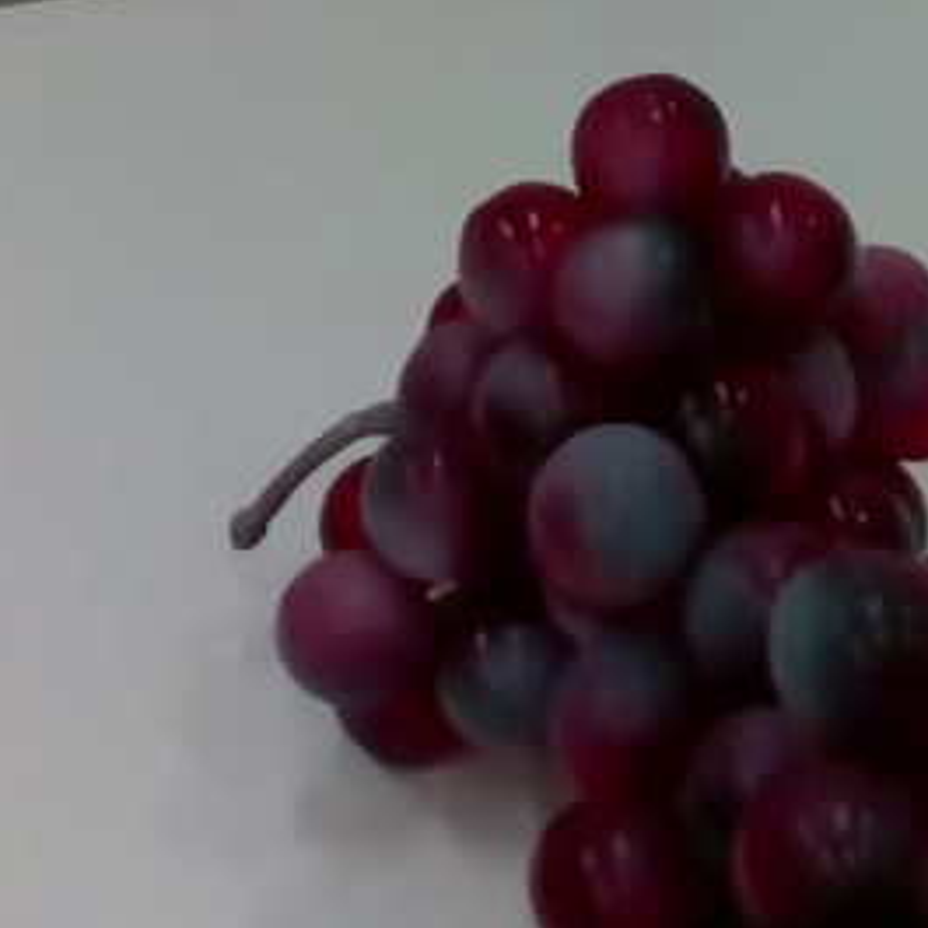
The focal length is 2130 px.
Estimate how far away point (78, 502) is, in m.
0.32
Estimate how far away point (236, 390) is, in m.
0.34
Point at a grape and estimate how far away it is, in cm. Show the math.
Location: (618, 509)
Opposite edges: (616, 425), (616, 607)
Size in the image = 607 - 425 = 182 px
Physical size ≈ 1.8 cm
Distance from the camera = focal length * physical size / size in the image = 2130 * 1.8 / 182 = 21.1 cm
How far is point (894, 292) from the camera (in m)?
0.25
